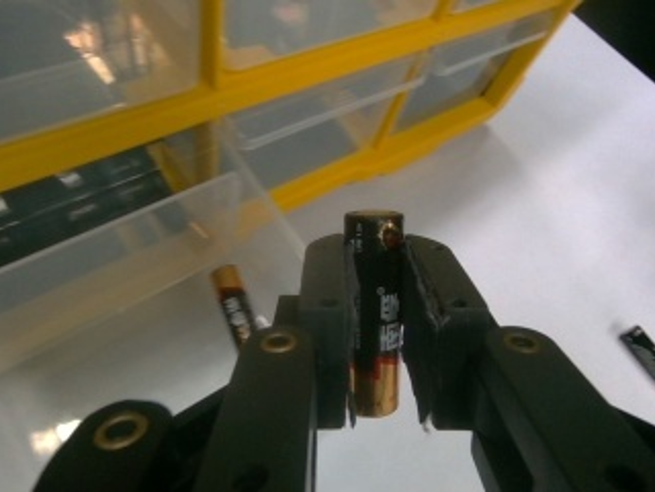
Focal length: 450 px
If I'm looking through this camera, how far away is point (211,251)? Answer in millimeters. 227 mm.
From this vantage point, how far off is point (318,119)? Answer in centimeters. 20.3 cm.
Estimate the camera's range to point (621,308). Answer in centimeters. 31.6 cm.
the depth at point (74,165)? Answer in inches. 5.7 in.
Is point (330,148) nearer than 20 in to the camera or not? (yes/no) Yes.
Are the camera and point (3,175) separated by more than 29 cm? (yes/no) No.
